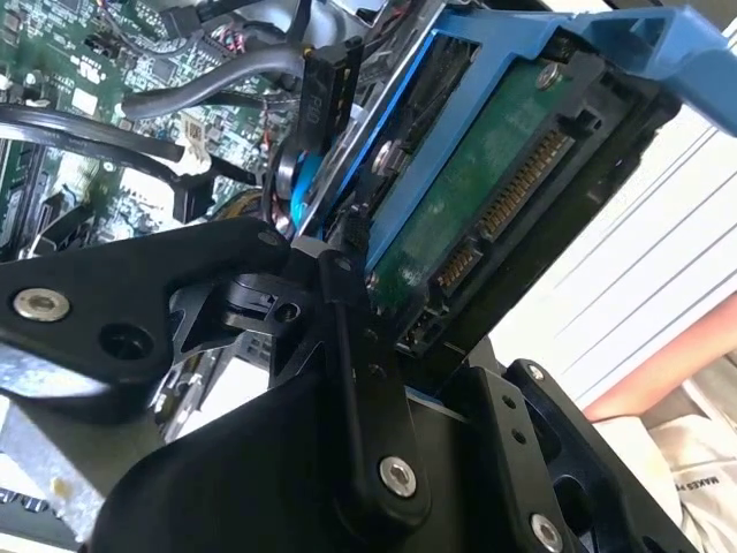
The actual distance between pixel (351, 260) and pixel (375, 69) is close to 10.7 centimetres.
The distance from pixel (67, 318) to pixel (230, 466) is 3.1 centimetres.
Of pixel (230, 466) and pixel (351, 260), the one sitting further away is pixel (351, 260).
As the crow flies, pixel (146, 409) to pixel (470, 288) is 6.7 centimetres.
